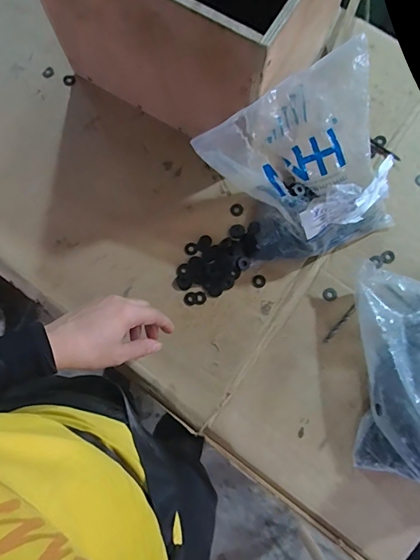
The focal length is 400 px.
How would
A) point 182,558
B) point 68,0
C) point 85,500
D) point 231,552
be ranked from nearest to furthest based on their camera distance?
1. point 85,500
2. point 182,558
3. point 68,0
4. point 231,552

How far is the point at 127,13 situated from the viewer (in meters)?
0.454

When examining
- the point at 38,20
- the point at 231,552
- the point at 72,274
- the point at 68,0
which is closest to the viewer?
the point at 68,0

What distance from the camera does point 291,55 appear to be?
0.473m

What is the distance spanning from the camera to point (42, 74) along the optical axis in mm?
650

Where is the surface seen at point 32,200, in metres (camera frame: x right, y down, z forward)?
(-0.266, -0.119, 0.605)

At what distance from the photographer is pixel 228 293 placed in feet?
1.877

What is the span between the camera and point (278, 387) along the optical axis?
536mm

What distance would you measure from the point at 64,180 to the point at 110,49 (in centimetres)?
19.6

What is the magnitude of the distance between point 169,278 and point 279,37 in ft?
1.054

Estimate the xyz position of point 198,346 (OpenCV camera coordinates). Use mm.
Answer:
(-15, 91, 554)

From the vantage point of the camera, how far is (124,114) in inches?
25.04

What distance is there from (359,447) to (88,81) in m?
0.664

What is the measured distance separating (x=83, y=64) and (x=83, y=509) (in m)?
0.590

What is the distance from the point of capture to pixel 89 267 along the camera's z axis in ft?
1.903

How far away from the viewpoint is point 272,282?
0.576 m

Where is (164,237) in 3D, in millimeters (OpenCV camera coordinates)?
(-66, -61, 590)

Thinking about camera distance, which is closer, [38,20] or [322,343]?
[322,343]

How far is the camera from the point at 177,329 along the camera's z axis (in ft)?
1.837

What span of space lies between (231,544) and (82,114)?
48.56 inches

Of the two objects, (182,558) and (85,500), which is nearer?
(85,500)

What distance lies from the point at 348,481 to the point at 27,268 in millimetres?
523

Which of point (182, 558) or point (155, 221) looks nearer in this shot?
point (182, 558)
